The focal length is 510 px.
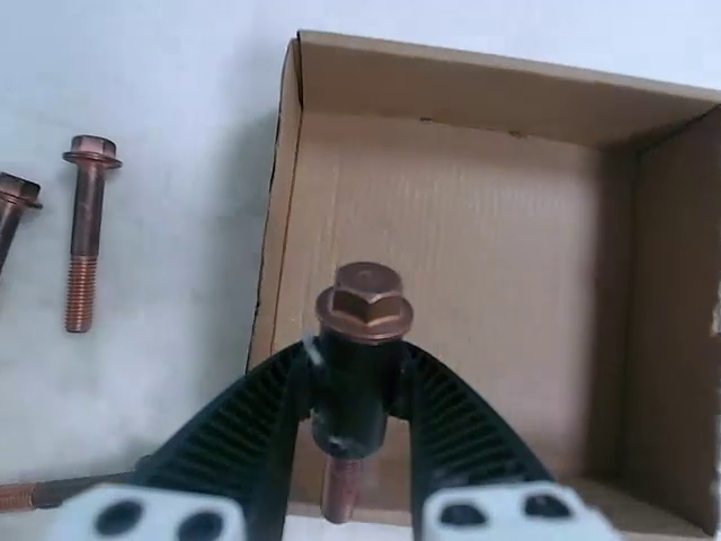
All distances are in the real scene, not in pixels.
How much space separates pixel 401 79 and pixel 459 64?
2.4cm

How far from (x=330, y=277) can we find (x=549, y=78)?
0.113 m

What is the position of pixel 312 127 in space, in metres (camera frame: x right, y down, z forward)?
(-0.025, -0.062, 0.221)

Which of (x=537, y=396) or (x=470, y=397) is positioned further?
(x=537, y=396)

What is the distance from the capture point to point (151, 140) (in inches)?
8.48

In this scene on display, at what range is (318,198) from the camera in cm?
21.8

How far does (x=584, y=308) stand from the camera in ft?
0.738

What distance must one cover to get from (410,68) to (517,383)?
13.5cm

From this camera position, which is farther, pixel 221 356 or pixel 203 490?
pixel 221 356

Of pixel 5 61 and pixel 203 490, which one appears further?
pixel 5 61

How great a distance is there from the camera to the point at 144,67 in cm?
21.9

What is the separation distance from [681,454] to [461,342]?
0.298 ft

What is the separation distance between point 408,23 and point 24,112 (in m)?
0.170

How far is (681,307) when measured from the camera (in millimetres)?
199

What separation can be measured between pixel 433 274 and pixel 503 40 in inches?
4.60

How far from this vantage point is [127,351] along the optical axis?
0.205 metres

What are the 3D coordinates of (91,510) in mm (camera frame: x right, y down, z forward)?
(-40, 34, 72)

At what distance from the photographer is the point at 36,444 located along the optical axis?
0.198 m

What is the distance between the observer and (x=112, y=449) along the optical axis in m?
0.201

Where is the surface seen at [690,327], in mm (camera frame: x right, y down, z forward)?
(121, 21, 193)

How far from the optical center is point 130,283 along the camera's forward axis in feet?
0.682
